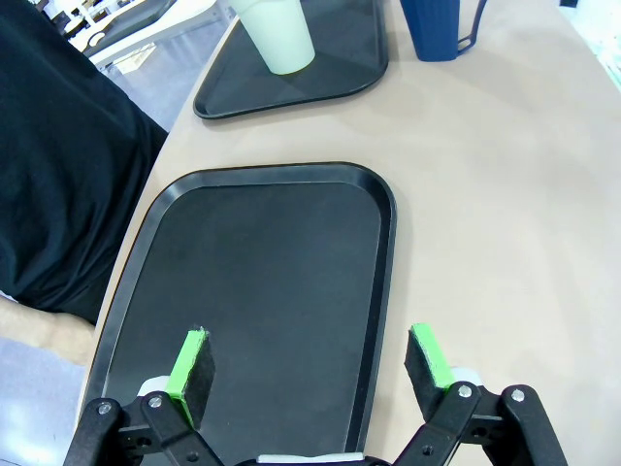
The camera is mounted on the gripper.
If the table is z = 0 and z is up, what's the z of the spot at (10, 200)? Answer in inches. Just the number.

5.0

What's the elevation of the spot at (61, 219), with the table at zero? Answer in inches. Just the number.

2.2

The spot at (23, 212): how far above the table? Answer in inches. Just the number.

4.1

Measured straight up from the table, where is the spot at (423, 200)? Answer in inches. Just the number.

0.0

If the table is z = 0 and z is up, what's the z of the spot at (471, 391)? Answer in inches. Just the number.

5.5

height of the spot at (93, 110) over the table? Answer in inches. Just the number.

3.9

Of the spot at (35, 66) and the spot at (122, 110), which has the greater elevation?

spot at (35, 66)

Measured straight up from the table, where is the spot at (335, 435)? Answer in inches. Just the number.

0.0

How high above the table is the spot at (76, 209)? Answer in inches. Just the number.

1.8

